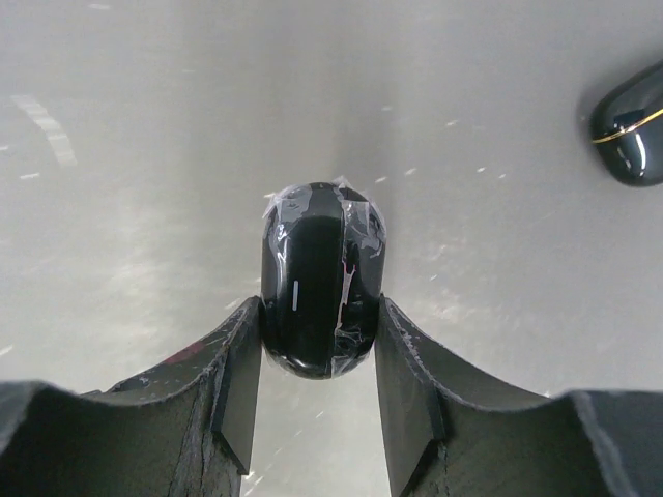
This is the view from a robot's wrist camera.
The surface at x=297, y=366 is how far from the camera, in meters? 0.135 m.
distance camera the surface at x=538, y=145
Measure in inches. 7.2 in.
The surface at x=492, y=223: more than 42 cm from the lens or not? No.
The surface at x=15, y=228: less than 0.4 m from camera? Yes.
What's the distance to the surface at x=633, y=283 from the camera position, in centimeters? 19.1 cm.
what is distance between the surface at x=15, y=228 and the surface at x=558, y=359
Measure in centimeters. 29.2 cm.
